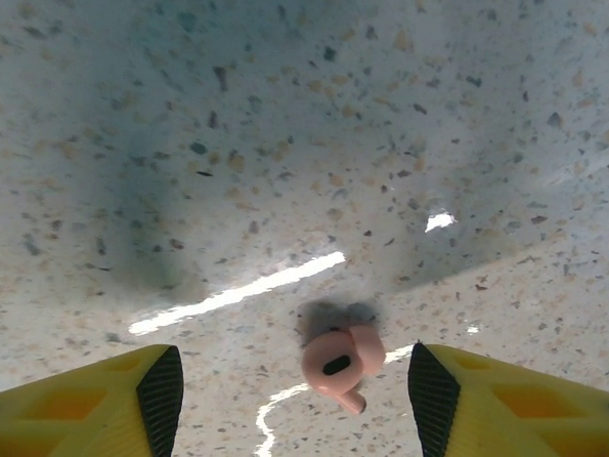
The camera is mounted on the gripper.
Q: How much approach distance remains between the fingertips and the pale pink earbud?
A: Approx. 0.2 inches.
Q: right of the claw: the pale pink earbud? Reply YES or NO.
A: YES.
